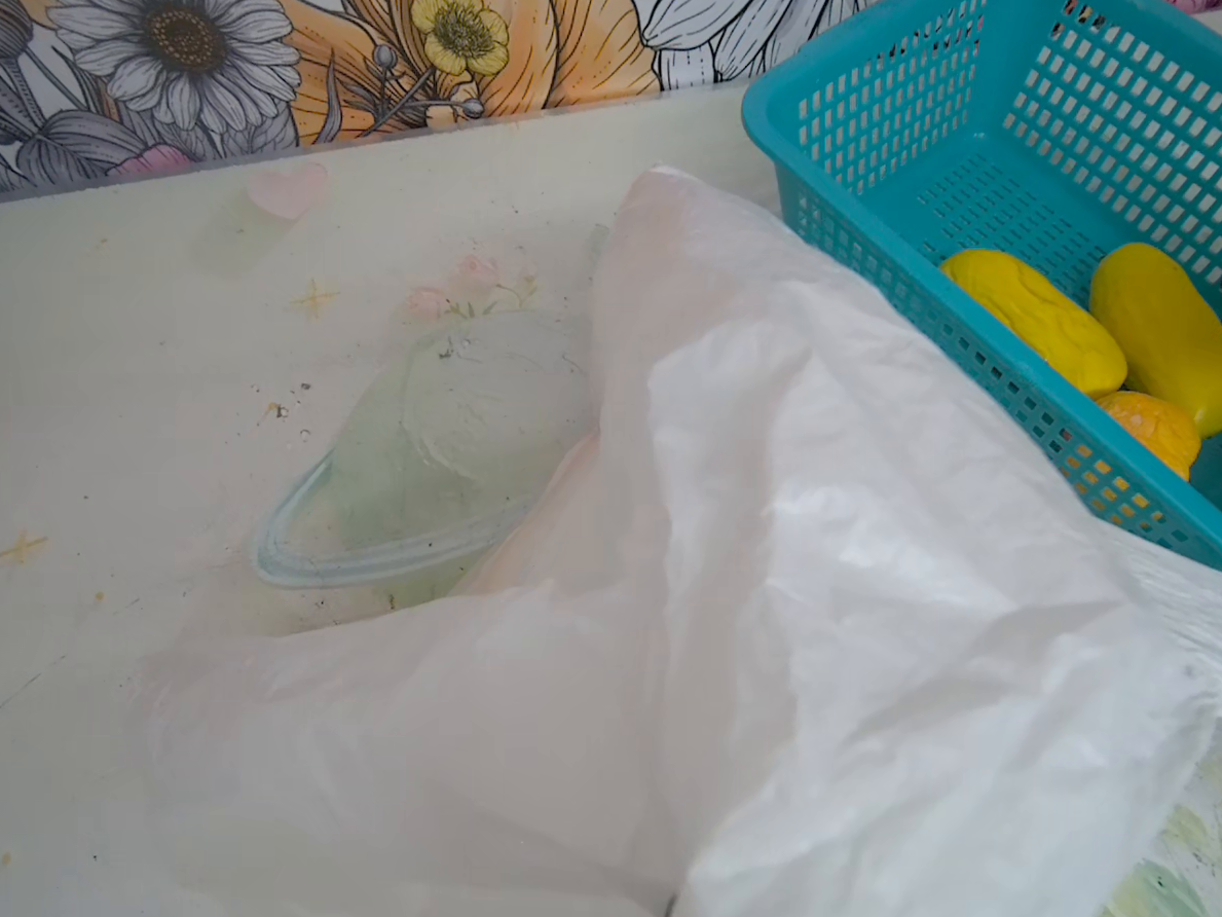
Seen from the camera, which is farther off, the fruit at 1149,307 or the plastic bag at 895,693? fruit
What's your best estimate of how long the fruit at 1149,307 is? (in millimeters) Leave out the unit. 117
